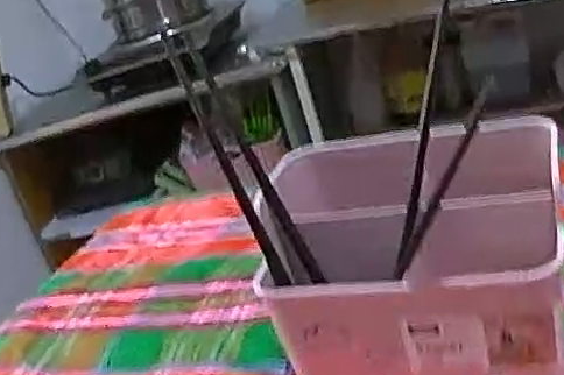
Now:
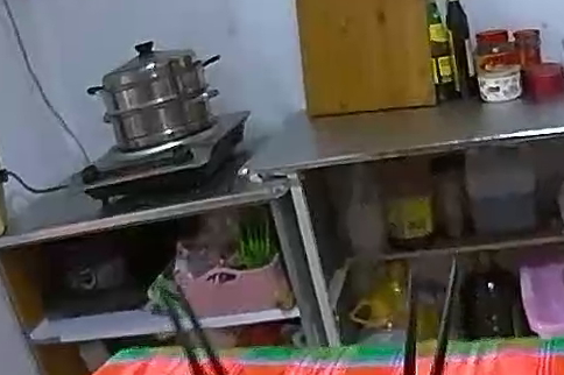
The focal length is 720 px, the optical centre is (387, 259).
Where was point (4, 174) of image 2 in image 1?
[7, 79]
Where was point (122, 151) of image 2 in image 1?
[122, 44]
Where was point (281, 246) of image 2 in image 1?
[283, 120]
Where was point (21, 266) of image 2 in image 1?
[30, 167]
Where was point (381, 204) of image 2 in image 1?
[380, 80]
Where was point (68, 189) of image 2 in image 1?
[70, 89]
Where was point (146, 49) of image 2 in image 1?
out of view
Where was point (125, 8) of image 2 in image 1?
out of view
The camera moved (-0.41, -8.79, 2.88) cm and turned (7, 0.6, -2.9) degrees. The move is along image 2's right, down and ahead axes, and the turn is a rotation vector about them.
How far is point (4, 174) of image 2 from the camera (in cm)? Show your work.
In image 1: (7, 79)
Lens distortion: too large to triangulate
Depth by eye ≈ 147.7 cm
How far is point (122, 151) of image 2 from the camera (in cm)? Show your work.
In image 1: (122, 44)
Lens distortion: too large to triangulate
Depth by eye ≈ 149.0 cm
